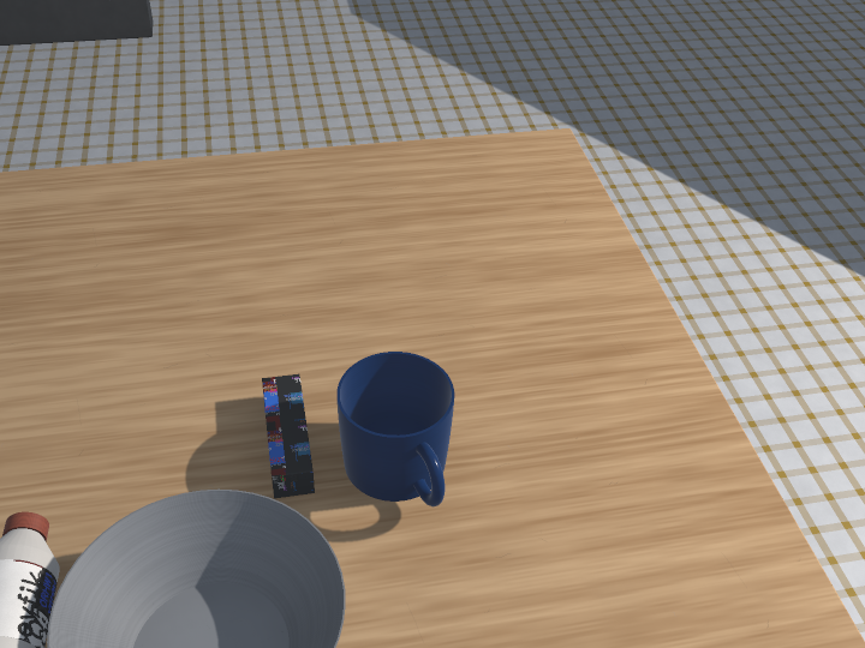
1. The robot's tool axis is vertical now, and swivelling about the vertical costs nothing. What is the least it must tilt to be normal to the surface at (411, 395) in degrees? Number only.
87
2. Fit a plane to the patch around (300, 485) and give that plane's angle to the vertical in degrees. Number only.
0
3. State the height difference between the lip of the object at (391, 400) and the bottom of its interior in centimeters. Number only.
7
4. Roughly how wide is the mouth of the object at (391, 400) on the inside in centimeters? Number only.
9
